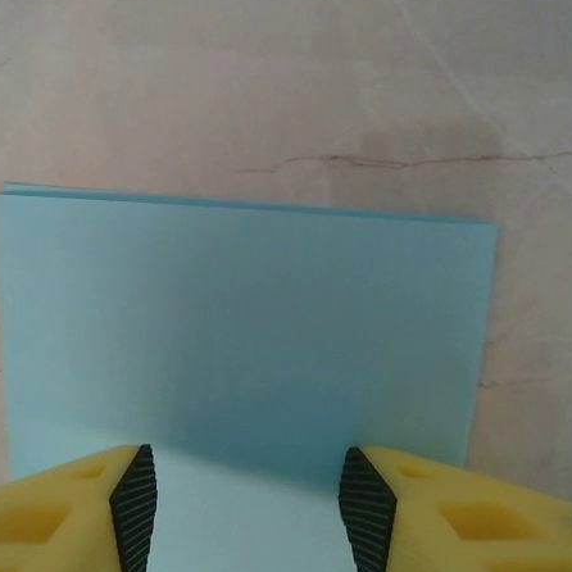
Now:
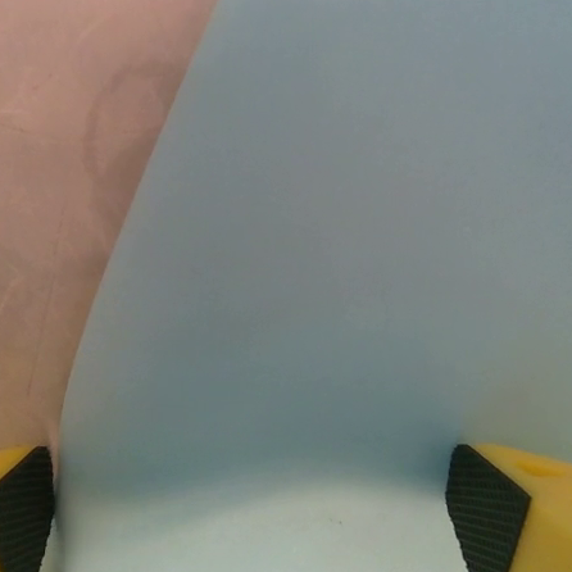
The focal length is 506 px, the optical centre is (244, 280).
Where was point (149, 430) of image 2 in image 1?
out of view
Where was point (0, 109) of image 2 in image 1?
out of view
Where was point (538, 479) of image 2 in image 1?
on the gripper
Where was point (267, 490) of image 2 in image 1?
out of view
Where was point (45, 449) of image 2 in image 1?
on the gripper
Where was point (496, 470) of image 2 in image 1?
on the gripper
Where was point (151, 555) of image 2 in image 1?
out of view
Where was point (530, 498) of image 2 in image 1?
on the gripper
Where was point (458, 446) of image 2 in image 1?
on the gripper
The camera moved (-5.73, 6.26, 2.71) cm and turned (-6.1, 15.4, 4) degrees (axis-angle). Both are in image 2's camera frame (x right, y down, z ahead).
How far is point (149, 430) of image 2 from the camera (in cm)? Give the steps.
In image 1: out of view, so can't triangulate
Estimated depth: about 8.9 cm
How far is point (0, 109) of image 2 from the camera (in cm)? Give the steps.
In image 1: out of view, so can't triangulate
Estimated depth: about 7.6 cm
